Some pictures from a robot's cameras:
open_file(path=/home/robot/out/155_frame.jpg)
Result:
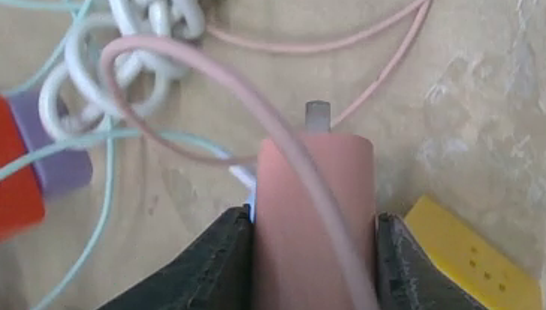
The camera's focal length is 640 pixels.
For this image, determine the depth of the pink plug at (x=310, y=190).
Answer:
13.1 cm
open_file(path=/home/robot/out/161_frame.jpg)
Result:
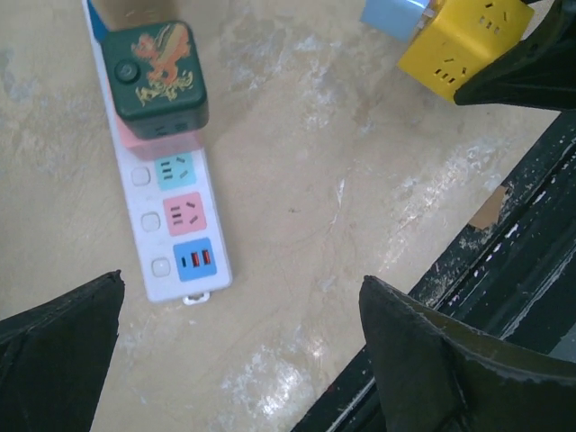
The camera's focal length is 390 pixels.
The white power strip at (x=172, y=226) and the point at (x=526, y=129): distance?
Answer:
36.8 cm
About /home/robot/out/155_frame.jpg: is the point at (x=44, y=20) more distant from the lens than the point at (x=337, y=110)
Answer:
yes
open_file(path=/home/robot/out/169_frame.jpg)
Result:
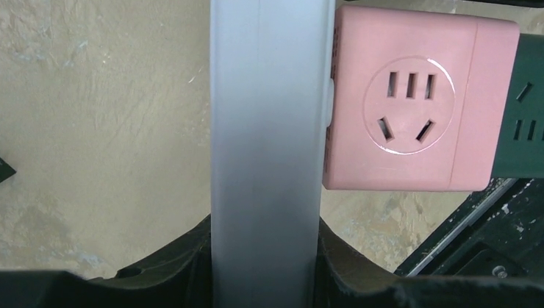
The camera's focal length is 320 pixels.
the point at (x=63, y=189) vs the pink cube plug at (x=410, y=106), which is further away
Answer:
the point at (x=63, y=189)
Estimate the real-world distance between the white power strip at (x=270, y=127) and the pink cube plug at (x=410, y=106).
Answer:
4.8 cm
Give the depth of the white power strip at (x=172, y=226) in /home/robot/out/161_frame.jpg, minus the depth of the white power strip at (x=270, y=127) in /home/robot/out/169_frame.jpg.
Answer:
26.2 cm
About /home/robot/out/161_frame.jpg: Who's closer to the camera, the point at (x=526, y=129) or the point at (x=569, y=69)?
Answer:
the point at (x=569, y=69)
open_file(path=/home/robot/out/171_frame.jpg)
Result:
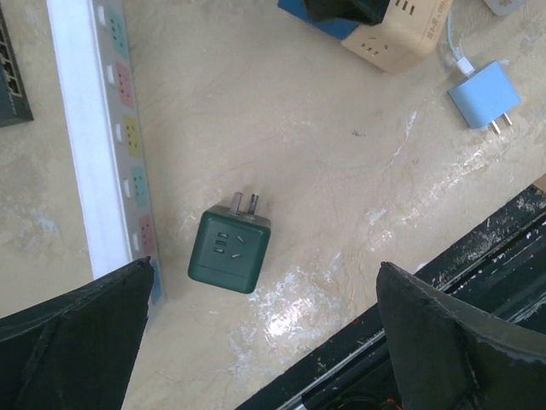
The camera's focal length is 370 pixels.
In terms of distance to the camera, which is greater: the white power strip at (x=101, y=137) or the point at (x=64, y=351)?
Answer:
the white power strip at (x=101, y=137)
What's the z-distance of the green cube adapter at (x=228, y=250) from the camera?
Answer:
29.0 cm
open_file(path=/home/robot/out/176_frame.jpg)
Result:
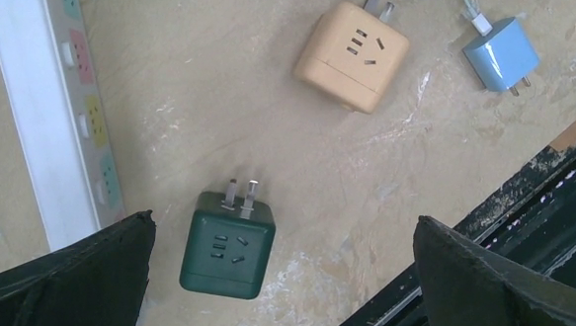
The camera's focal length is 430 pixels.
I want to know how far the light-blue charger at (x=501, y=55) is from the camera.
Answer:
31.5 cm
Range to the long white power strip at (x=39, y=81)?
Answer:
23.1 cm
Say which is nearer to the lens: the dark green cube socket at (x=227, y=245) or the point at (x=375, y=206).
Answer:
the dark green cube socket at (x=227, y=245)
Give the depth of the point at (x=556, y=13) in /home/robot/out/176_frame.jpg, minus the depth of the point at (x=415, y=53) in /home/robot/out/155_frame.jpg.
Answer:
9.2 cm
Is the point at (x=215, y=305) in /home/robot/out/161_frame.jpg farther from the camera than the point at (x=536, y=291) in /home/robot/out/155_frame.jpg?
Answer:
yes
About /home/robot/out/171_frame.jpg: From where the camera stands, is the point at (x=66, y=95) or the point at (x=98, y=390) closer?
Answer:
the point at (x=98, y=390)
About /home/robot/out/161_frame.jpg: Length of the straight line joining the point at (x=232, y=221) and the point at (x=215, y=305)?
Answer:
8.4 cm
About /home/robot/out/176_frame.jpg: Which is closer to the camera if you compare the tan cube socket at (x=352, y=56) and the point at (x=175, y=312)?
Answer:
the tan cube socket at (x=352, y=56)
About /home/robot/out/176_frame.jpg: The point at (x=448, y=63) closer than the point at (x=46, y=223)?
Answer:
no
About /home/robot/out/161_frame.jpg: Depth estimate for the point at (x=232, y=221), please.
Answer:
37.7 cm
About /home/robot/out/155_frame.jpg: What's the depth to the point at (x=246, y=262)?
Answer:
12.6 cm
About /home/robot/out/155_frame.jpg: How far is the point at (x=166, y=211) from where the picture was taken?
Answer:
30.4 cm
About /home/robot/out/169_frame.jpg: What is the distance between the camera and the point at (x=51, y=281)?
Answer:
3.4 cm
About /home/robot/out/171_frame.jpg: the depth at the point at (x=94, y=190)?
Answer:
26.4 cm
